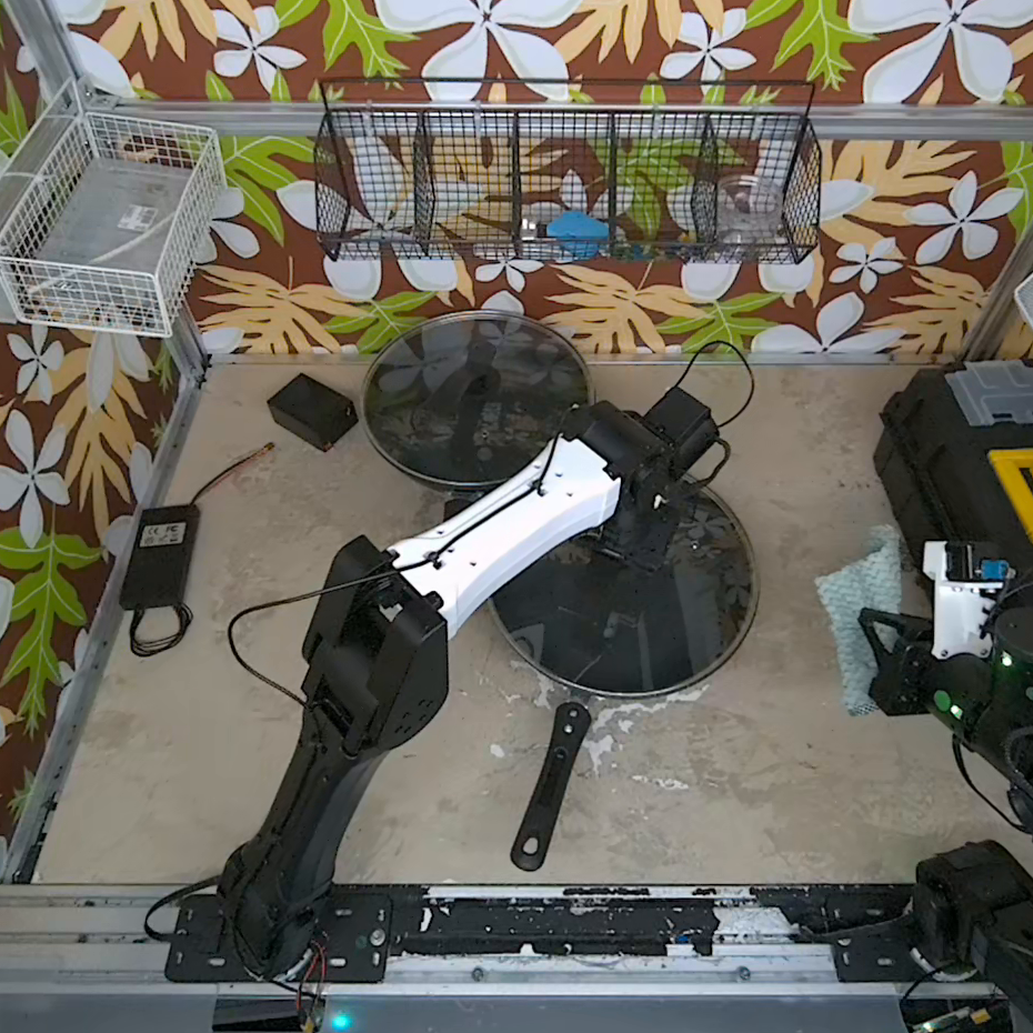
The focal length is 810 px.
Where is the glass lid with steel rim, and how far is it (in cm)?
(610, 623), 94.2 cm
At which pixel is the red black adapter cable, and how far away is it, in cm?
(187, 629), 95.5 cm
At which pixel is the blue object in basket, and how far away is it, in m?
(581, 233), 0.959 m
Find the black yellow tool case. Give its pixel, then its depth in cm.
(1001, 454), 89.7 cm
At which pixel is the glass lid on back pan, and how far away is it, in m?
(455, 398), 0.954 m
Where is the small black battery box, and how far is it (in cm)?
(319, 415), 110.9 cm
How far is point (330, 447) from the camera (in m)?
1.117
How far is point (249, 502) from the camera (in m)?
1.071
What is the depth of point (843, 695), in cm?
70.4
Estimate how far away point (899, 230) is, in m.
1.097
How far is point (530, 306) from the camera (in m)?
1.201
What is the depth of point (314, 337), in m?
1.247
